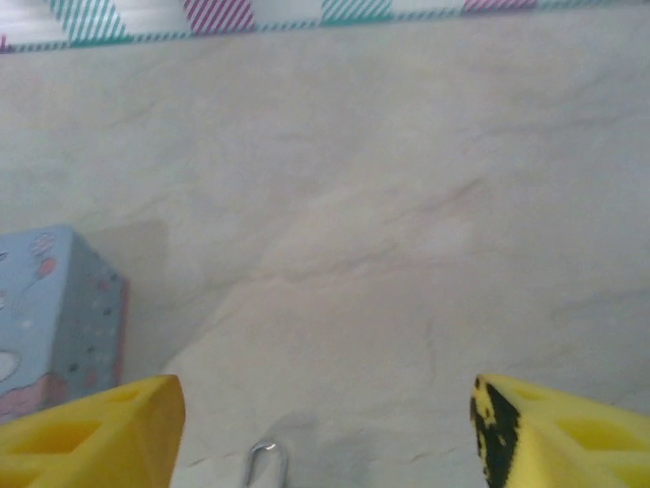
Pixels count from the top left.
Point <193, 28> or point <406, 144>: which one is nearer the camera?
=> Point <406, 144> is in front.
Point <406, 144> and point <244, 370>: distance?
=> Somewhere around 24.2 cm.
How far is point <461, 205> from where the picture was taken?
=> Close to 32.9 cm.
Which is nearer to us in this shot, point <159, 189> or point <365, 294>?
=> point <365, 294>
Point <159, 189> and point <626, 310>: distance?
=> That's roughly 38.7 cm.
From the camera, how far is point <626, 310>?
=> Roughly 27.1 cm from the viewpoint.
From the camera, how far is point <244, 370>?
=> The depth is 27.7 cm.
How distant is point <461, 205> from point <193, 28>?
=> Somewhere around 42.4 cm.
